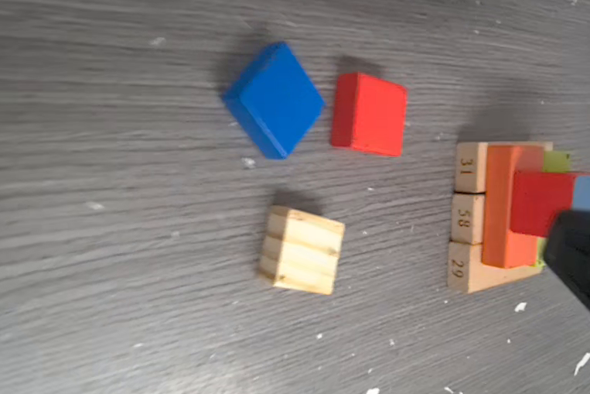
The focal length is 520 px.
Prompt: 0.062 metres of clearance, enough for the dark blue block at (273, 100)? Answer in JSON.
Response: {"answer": true}

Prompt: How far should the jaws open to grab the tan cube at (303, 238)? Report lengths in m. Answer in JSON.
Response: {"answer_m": 0.032}

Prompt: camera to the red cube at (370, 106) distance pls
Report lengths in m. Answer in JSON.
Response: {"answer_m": 0.219}

